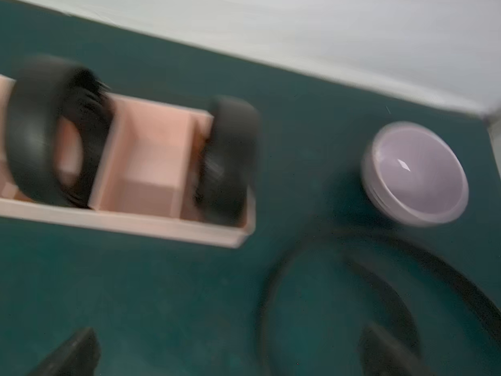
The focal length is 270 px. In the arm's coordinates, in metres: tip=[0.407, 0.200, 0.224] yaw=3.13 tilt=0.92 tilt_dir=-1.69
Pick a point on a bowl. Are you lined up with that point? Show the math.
Bowl: pixel (417, 175)
Spot straight below the gripper: (192, 336)
Error right in the image ≈ 0.297 m
Error up in the image ≈ 0.188 m
Image right, in the arm's axes = (cos(yaw), sin(yaw)) = (cos(3.13), sin(3.13)) = (-1.000, 0.012)
Image up, in the arm's axes = (-sin(yaw), cos(yaw)) = (-0.012, -1.000)
Move = error right * image right + error up * image up = 0.297 * (-1.000, 0.012) + 0.188 * (-0.012, -1.000) = (-0.299, -0.184) m
Target = tip + move = (0.407, 0.200) + (-0.299, -0.184) = (0.108, 0.016) m
Distance to move = sqrt((-0.299)^2 + (-0.184)^2) = 0.351 m
Lined up (within 0.02 m)? 0.351 >= 0.02, so no
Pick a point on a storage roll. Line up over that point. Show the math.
Storage roll: pixel (31, 138)
Spot straight below the gripper: (192, 336)
Error right in the image ≈ -0.130 m
Error up in the image ≈ 0.121 m
Image right, in the arm's axes = (cos(yaw), sin(yaw)) = (cos(3.13), sin(3.13)) = (-1.000, 0.012)
Image up, in the arm's axes = (-sin(yaw), cos(yaw)) = (-0.012, -1.000)
Move = error right * image right + error up * image up = -0.130 * (-1.000, 0.012) + 0.121 * (-0.012, -1.000) = (0.129, -0.123) m
Target = tip + move = (0.407, 0.200) + (0.129, -0.123) = (0.536, 0.077) m
Distance to move = sqrt(0.129^2 + (-0.123)^2) = 0.178 m
Lined up to begin with (within 0.02 m)? 0.178 >= 0.02, so no
